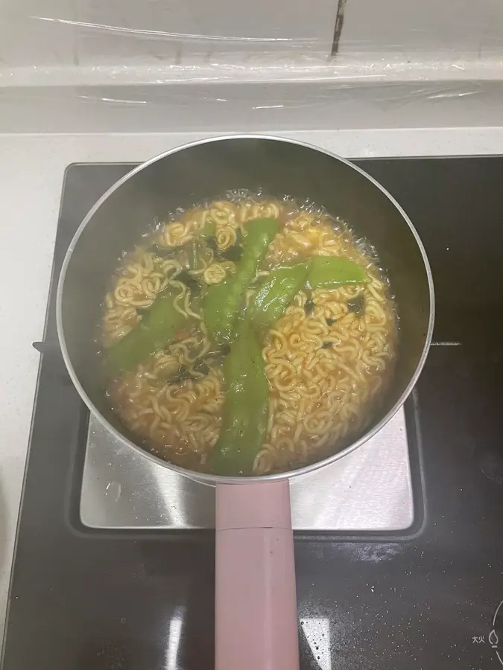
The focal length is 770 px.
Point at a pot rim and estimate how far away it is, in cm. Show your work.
Location: (247, 479)
Edge pixels: (59, 288), (422, 362)
Apparent size = sqrt((422 - 59)^2 + (362 - 288)^2) = 370 px
Actual size ≈ 17.8 cm
Distance = focal length * actual size / apparent size = 770 * 17.8 / 370 = 37.0 cm
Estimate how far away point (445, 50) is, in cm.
50.7
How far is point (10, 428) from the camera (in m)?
0.468
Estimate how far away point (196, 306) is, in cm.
46.1
